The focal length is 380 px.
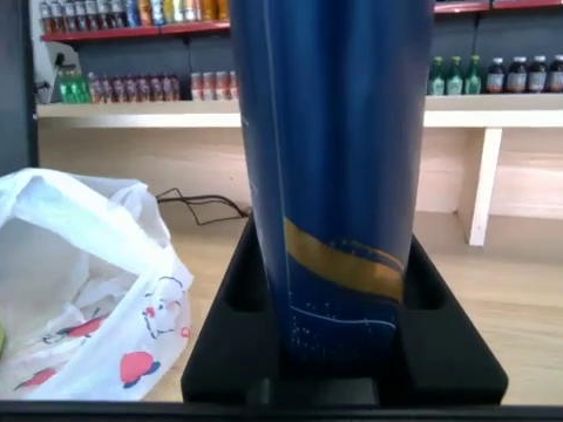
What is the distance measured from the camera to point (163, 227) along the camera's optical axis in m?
0.412

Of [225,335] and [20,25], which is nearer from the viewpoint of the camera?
[225,335]

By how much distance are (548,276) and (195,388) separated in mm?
481

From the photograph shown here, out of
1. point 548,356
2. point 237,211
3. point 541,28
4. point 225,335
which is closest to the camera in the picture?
point 225,335

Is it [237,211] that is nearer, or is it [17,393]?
[17,393]

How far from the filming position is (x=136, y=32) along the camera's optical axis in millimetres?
1834

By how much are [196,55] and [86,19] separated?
1.817 feet

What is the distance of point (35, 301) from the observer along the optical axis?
428 mm

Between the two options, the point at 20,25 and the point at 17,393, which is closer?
the point at 17,393

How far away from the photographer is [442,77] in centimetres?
180.4

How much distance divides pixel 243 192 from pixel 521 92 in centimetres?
162.2

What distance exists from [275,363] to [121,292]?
421 mm

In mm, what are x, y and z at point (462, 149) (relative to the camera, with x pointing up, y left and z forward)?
(87, -256, 532)

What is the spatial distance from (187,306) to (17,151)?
0.984ft

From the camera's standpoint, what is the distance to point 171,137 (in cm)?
66.5

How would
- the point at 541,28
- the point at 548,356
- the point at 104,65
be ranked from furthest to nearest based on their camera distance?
the point at 104,65
the point at 541,28
the point at 548,356

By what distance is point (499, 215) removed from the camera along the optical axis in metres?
0.566

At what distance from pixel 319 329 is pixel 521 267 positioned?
0.465m

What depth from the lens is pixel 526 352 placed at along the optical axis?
32.7cm

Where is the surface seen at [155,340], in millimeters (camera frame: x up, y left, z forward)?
(-107, 104, 318)

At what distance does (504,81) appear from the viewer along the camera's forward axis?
1726mm

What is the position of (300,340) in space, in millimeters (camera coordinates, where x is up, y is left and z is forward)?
(-24, -4, 71)

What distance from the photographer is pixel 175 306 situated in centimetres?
35.8
